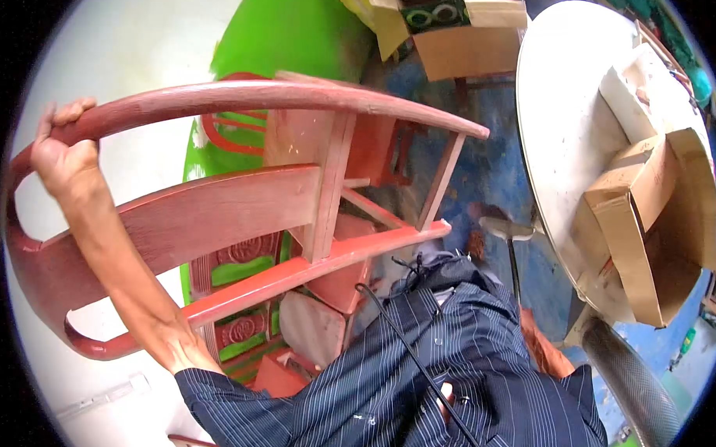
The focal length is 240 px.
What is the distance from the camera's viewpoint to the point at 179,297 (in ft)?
2.445

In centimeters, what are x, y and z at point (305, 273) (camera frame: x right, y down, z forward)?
(-9.0, 8.4, 39.2)

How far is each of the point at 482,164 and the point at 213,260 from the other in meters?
1.339

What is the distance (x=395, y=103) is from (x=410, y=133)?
889 mm

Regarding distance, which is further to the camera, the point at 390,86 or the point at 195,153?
the point at 390,86

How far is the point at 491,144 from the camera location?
41.93 inches

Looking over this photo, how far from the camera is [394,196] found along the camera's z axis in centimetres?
129.2

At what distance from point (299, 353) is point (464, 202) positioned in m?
1.258

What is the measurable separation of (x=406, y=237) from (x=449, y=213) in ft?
2.545

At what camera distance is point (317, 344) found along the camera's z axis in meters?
1.151

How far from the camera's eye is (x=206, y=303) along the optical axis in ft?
0.937

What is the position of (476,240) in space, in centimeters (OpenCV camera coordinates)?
(60.7, 8.8, 112.2)

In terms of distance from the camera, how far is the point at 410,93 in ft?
3.957

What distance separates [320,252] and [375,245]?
128 millimetres

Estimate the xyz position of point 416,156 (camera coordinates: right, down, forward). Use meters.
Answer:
(0.314, -0.366, 1.245)

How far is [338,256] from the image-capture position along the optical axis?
439mm

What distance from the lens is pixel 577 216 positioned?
40.0cm

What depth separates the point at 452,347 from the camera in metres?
0.275

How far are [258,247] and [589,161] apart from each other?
4.110 ft
